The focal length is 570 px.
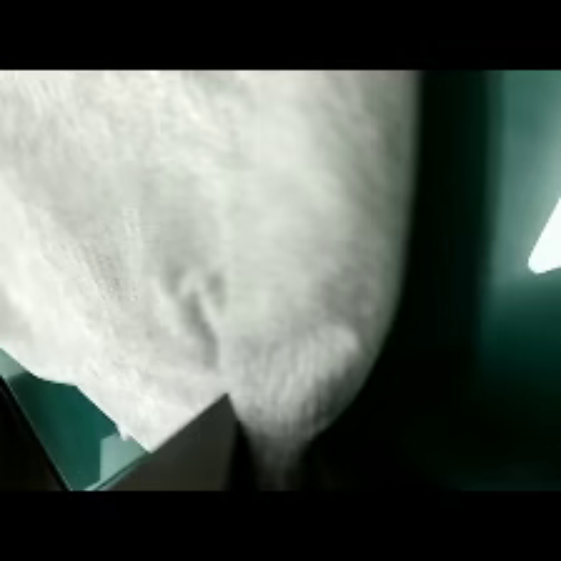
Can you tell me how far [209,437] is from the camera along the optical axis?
0.420ft

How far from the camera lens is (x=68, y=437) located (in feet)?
1.390

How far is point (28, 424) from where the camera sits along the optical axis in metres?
0.509

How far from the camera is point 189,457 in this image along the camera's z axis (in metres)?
0.119

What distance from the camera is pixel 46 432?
18.68 inches
